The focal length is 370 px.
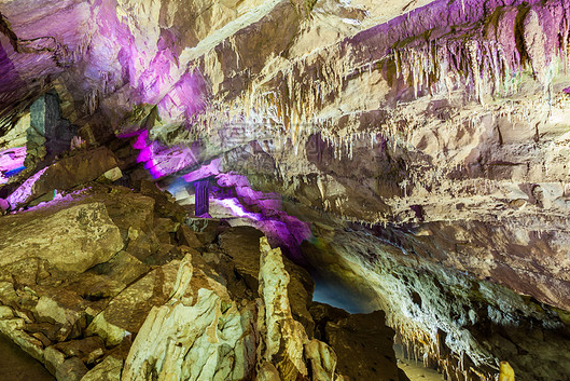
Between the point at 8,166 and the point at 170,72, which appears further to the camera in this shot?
the point at 8,166

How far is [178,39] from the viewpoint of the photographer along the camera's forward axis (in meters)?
7.28

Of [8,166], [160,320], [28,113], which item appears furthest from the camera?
[8,166]

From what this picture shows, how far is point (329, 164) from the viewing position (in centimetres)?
929

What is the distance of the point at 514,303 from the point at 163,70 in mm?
9666

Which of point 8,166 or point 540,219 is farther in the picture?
point 8,166

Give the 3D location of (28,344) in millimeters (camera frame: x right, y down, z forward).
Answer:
(-2735, 1623, 3832)

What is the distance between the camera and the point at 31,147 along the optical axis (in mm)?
13909

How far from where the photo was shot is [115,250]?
22.6 feet

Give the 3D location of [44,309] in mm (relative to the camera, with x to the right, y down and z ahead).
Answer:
(-3023, 1472, 4499)

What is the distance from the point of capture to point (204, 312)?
11.9ft

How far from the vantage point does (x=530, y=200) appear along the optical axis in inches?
272

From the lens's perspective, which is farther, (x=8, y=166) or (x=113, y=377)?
(x=8, y=166)

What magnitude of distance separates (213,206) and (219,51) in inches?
471

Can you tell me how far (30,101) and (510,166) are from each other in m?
16.9

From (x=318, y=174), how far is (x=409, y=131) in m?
3.39

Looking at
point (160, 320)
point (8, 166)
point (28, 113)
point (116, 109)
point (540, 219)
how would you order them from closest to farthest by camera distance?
point (160, 320), point (540, 219), point (116, 109), point (28, 113), point (8, 166)

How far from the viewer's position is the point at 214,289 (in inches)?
154

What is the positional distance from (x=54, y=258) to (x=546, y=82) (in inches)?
304

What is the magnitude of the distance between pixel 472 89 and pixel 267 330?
4.59 meters

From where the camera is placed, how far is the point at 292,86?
24.5ft

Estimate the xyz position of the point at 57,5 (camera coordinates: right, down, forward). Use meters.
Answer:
(-5.58, -4.50, 8.06)

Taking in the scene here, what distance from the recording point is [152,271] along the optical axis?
563 cm
